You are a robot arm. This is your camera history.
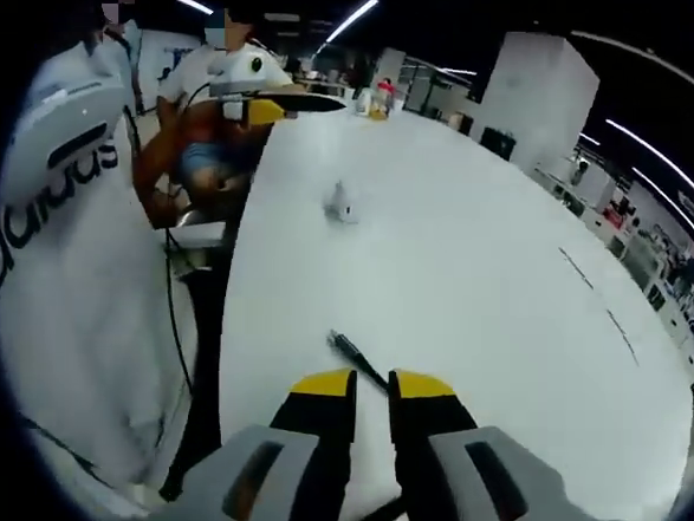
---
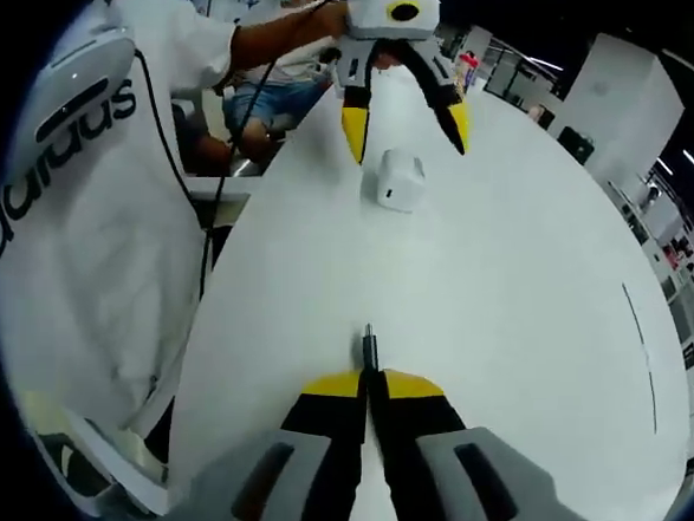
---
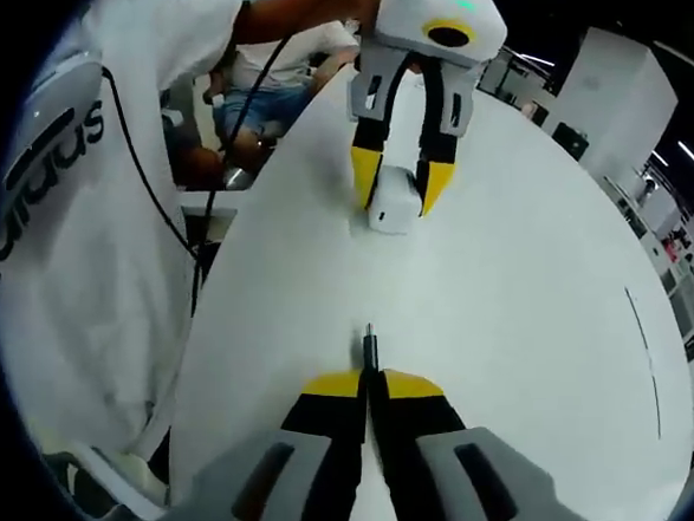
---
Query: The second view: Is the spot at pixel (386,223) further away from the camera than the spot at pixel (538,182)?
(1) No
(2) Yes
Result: (1)
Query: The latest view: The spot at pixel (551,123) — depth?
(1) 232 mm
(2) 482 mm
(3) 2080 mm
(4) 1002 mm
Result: (3)
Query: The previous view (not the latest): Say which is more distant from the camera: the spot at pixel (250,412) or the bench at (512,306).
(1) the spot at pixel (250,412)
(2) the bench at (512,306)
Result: (2)
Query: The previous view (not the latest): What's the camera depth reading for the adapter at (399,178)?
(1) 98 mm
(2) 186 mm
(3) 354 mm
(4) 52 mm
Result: (2)
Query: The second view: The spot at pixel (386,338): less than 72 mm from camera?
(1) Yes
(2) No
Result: (2)
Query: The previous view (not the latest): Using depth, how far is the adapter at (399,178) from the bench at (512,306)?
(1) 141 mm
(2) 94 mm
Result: (1)
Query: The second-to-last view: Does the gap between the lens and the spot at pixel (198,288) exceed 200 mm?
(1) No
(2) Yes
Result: (2)
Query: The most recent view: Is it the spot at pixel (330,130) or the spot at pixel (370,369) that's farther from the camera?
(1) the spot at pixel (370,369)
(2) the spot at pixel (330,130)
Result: (2)
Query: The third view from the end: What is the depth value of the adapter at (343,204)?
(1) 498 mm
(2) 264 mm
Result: (2)
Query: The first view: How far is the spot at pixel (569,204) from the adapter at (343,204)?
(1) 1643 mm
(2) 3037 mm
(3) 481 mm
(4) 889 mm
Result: (2)
